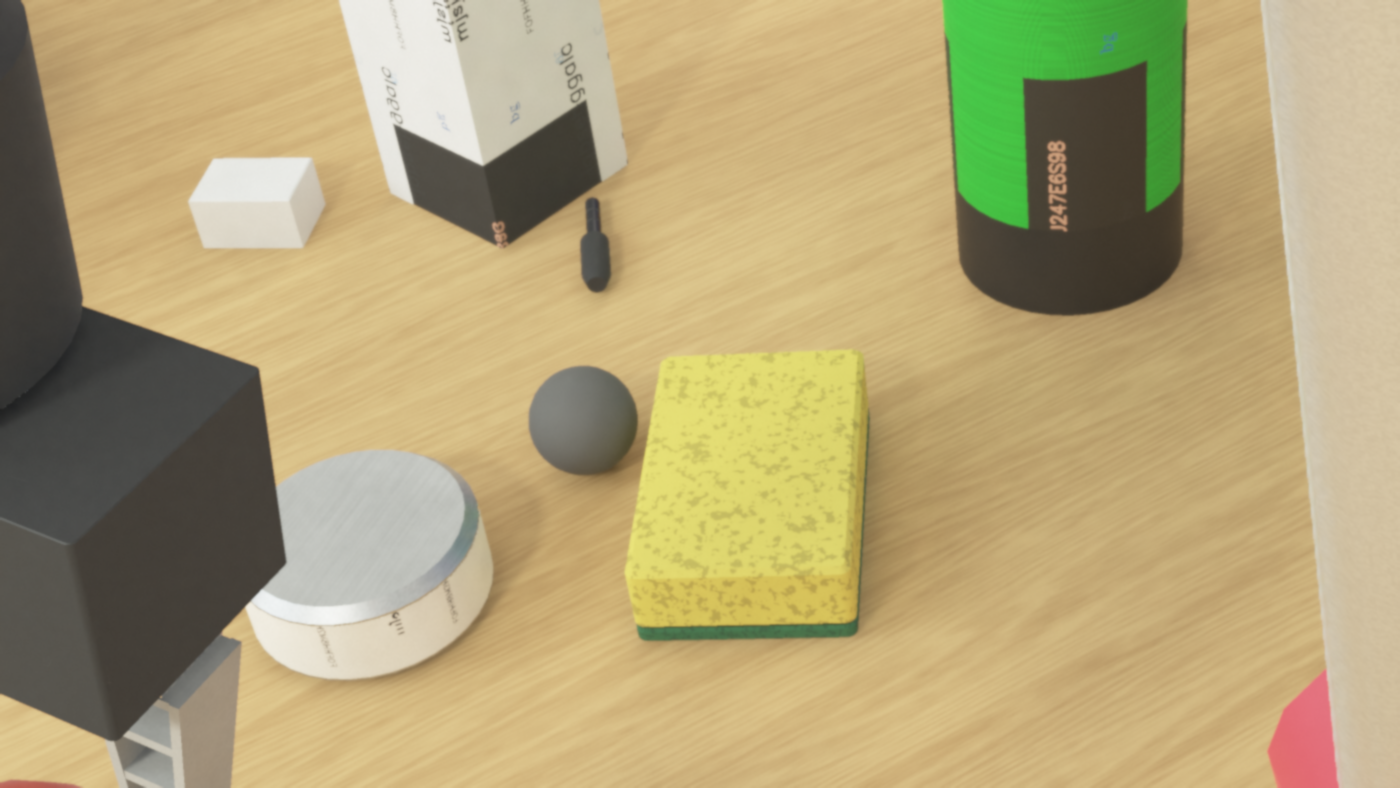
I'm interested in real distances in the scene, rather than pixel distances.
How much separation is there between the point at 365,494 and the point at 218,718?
39.0cm

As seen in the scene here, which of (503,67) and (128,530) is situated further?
(503,67)

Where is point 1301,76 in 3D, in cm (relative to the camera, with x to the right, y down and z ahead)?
(9.0, -4.7, 32.1)

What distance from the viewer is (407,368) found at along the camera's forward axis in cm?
84.9

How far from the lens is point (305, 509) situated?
0.738 metres

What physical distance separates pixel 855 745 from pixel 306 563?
7.59 inches

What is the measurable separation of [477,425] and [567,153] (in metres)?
0.149

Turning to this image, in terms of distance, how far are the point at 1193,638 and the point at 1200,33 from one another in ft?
1.214

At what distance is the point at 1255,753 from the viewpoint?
25.59 inches

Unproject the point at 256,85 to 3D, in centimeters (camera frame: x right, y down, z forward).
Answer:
(-21.3, -14.8, 103.5)

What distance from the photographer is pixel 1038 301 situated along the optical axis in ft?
2.693

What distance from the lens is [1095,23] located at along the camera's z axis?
0.740 meters

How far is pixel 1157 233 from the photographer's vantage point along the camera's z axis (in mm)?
810

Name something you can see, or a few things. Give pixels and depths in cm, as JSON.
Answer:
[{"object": "plug", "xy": [594, 250], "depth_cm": 87.3}, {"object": "sponge", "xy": [752, 498], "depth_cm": 71.8}]

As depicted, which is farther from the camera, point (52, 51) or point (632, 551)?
point (52, 51)

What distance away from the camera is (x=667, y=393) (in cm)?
76.6

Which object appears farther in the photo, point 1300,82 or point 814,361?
point 814,361

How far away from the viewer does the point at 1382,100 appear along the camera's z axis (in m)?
0.312
